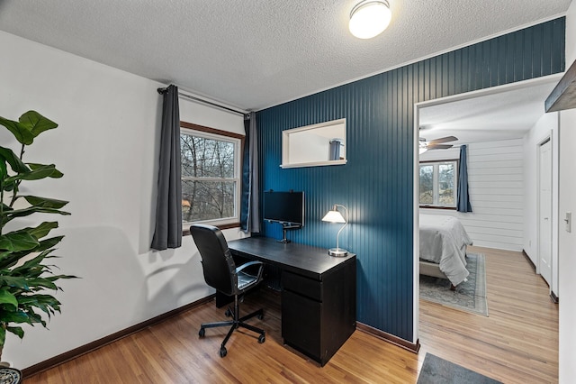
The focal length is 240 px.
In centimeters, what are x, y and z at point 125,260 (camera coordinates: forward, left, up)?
(228, 153, -64)

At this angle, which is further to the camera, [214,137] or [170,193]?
[214,137]

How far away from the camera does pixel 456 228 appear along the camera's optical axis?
12.7 ft

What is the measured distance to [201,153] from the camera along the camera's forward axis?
9.89 ft

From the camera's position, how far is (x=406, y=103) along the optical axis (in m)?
2.12

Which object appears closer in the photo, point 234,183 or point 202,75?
point 202,75

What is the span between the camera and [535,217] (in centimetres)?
393

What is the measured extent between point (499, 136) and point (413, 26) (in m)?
4.62

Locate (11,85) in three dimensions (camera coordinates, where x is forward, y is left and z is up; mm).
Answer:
(1744, 1992, 768)

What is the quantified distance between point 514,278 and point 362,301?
290 centimetres

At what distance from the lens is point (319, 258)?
230 centimetres

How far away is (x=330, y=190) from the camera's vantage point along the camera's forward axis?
2.66 metres

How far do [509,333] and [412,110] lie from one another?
226cm

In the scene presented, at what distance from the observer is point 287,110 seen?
307 centimetres

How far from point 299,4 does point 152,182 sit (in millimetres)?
2054

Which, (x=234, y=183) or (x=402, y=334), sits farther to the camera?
(x=234, y=183)

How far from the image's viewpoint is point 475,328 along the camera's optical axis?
7.73 feet

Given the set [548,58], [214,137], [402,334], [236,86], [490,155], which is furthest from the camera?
[490,155]

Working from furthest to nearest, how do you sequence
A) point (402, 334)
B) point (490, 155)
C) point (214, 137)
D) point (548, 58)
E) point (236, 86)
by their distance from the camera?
point (490, 155)
point (214, 137)
point (236, 86)
point (402, 334)
point (548, 58)

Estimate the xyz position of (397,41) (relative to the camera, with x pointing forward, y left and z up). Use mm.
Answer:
(1818, -821, 1125)

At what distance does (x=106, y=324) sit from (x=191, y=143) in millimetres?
1973

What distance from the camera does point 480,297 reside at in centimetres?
299

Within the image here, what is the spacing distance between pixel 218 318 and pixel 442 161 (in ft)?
19.6
